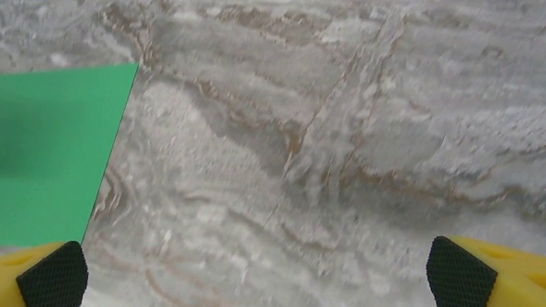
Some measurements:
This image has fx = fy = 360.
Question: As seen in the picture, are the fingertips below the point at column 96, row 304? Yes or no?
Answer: No.

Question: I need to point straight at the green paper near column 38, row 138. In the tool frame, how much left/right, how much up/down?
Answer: Left by 8.4in, then down by 3.7in.

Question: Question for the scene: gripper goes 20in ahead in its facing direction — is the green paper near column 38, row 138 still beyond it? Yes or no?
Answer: No.

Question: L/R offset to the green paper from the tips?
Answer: Left by 8.4in.

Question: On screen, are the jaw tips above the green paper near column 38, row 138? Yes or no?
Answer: No.

